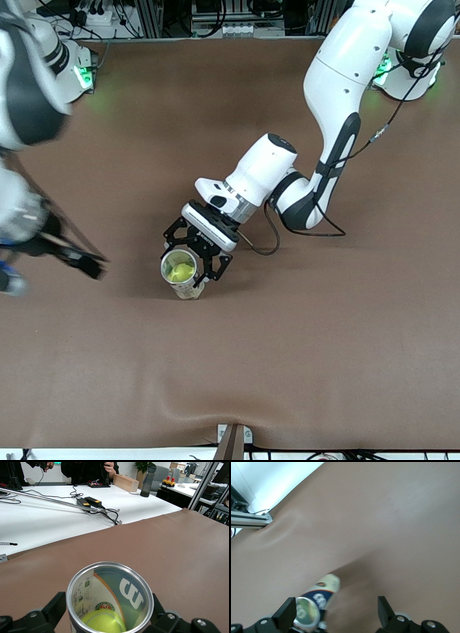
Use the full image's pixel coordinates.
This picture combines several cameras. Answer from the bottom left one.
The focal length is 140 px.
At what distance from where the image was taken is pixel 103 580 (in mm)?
165

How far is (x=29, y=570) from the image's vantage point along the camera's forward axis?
368 mm

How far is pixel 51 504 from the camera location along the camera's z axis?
737 mm

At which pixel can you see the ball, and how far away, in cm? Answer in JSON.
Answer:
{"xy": [101, 621], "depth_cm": 16.6}

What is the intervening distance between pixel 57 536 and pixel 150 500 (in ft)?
2.763

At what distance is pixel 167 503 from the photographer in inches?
44.54

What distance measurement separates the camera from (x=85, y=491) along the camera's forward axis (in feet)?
3.322

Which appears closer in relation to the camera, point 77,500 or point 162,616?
point 162,616

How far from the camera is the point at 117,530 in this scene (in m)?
0.622

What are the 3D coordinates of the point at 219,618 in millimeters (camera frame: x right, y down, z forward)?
(266, 179, 354)

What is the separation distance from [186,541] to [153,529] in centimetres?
16.4

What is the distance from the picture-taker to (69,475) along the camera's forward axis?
47.24 inches

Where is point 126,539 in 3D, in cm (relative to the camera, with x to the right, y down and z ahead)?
(4.3, -4.0, 57.6)

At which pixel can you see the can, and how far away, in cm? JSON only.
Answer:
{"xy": [136, 590], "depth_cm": 15.4}

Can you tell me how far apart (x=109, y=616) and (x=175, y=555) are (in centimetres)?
45.2

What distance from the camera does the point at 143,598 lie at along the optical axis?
14.5 cm

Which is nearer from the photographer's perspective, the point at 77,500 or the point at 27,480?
the point at 77,500

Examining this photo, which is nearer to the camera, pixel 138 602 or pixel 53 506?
pixel 138 602

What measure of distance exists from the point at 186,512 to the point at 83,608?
106.2 cm
